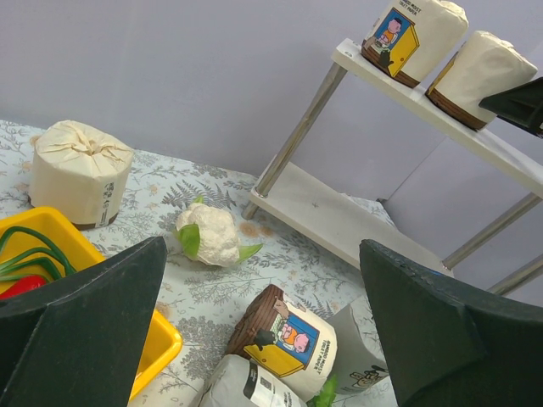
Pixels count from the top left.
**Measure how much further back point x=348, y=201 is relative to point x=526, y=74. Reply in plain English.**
Point x=348, y=201 is more remote from the camera than point x=526, y=74 by 30.4 centimetres.

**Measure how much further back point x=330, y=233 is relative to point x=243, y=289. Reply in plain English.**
Point x=330, y=233 is more remote from the camera than point x=243, y=289 by 11.2 centimetres.

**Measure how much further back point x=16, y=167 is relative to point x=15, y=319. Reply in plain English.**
Point x=16, y=167 is more remote from the camera than point x=15, y=319 by 44.0 centimetres.

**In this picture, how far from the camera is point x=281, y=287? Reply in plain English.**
The distance from the camera to point x=281, y=287 is 58.3 centimetres.

